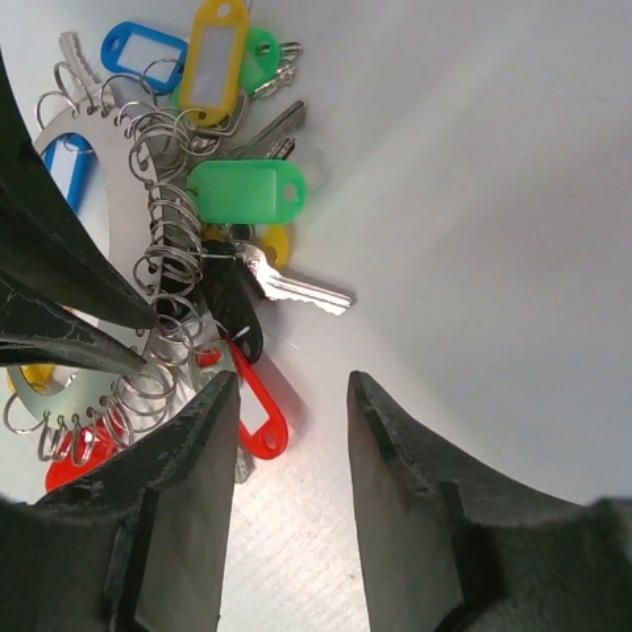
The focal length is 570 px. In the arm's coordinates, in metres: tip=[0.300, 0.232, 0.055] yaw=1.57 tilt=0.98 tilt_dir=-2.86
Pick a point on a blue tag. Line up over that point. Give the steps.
Blue tag: pixel (136, 46)
Spot straight below the gripper: (349, 370)
Error right in the image: about -0.090 m
Error up in the image: about 0.132 m
Image right, in the arm's axes = (cos(yaw), sin(yaw)) = (cos(1.57), sin(1.57)) = (0.001, 1.000)
Image up, in the arm's axes = (-sin(yaw), cos(yaw)) = (-1.000, 0.001)
Move = error right * image right + error up * image up = -0.090 * (0.001, 1.000) + 0.132 * (-1.000, 0.001) = (-0.132, -0.090) m
Target = tip + move = (0.300, 0.232) + (-0.132, -0.090) = (0.168, 0.142) m
Distance to move = sqrt((-0.132)^2 + (-0.090)^2) = 0.160 m
Lined up to begin with (within 0.02 m)? 0.160 >= 0.02, so no
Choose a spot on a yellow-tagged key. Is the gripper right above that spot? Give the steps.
Yellow-tagged key: pixel (210, 32)
Spot straight below the gripper: (349, 370)
Error right in the image: about -0.050 m
Error up in the image: about 0.126 m
Image right, in the arm's axes = (cos(yaw), sin(yaw)) = (cos(1.57), sin(1.57)) = (0.001, 1.000)
Image up, in the arm's axes = (-sin(yaw), cos(yaw)) = (-1.000, 0.001)
Move = error right * image right + error up * image up = -0.050 * (0.001, 1.000) + 0.126 * (-1.000, 0.001) = (-0.126, -0.050) m
Target = tip + move = (0.300, 0.232) + (-0.126, -0.050) = (0.174, 0.182) m
Distance to move = sqrt((-0.126)^2 + (-0.050)^2) = 0.136 m
Lined up (within 0.02 m)? 0.136 >= 0.02, so no
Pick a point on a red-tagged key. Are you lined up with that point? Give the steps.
Red-tagged key: pixel (263, 431)
Spot straight below the gripper: (349, 370)
Error right in the image: about -0.030 m
Error up in the image: about -0.021 m
Image right, in the arm's axes = (cos(yaw), sin(yaw)) = (cos(1.57), sin(1.57)) = (0.001, 1.000)
Image up, in the arm's axes = (-sin(yaw), cos(yaw)) = (-1.000, 0.001)
Move = error right * image right + error up * image up = -0.030 * (0.001, 1.000) + (-0.021) * (-1.000, 0.001) = (0.021, -0.030) m
Target = tip + move = (0.300, 0.232) + (0.021, -0.030) = (0.321, 0.202) m
Distance to move = sqrt(0.021^2 + (-0.030)^2) = 0.037 m
Lined up (within 0.02 m)? 0.037 >= 0.02, so no
